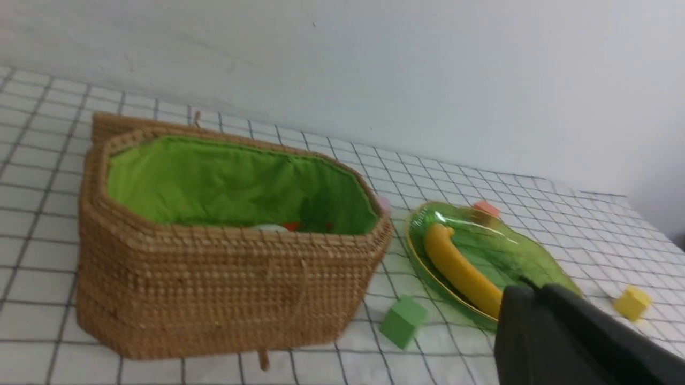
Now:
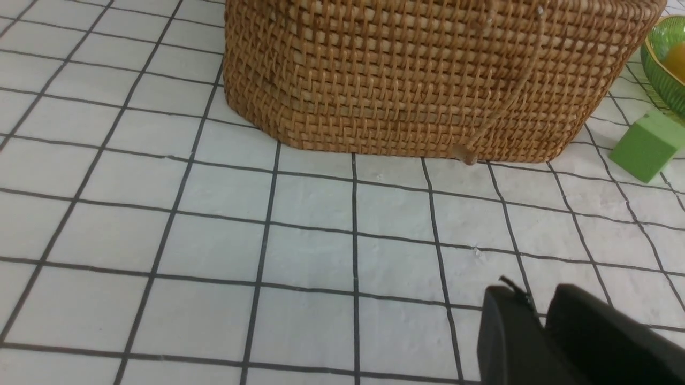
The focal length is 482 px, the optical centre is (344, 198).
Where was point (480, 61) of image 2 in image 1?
[269, 291]
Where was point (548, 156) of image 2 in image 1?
[333, 338]
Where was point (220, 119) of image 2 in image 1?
[72, 340]
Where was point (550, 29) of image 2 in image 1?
[312, 270]
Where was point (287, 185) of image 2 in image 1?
out of view
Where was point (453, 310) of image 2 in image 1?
out of view
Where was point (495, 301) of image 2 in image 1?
on the gripper
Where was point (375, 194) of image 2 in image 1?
out of view
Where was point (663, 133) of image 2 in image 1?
[408, 315]
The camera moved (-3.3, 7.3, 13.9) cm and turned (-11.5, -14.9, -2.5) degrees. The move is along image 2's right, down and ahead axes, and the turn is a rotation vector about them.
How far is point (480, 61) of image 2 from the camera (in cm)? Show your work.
Same point in image 1: (269, 291)
Lens distortion: small
Corrected for the turn = (269, 291) rotated by (11.5, 14.9, 2.5) degrees = (394, 192)
Disparity in y = 192 − 61 = 131 px
Pixels from centre = 192 − 198 = -6 px
Depth = (focal length × move down − pixels from centre × move ahead) / disparity = (482 × 7.3 − (-6) × 13.9) / 131 = (3518.6 − (-83.4)) / 131 = 3602 / 131 = 27.5 cm
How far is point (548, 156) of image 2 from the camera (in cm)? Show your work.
Same point in image 1: (333, 338)
Lens distortion: small
Corrected for the turn = (333, 338) rotated by (11.5, 14.9, 2.5) degrees = (455, 242)
Disparity in x = 455 − 548 = -93 px
Pixels from centre = 455 − 344 = 111 px
Depth = (focal length × move right − pixels from centre × move ahead) / disparity = (482 × (-3.3) − 111 × 13.9) / (-93) = (-1590.6 − 1542.9) / (-93) = -3133.5 / (-93) = 33.7 cm
